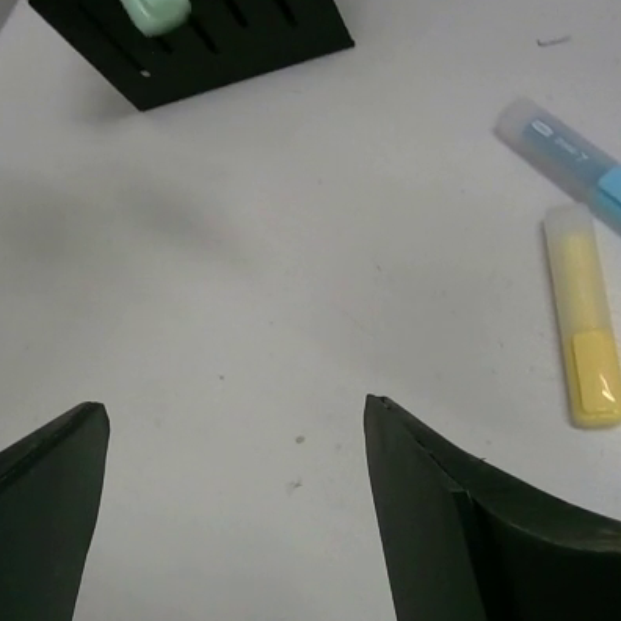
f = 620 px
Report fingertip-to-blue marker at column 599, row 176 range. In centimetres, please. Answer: 27.2cm
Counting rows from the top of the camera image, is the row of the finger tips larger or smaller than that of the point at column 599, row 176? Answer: larger
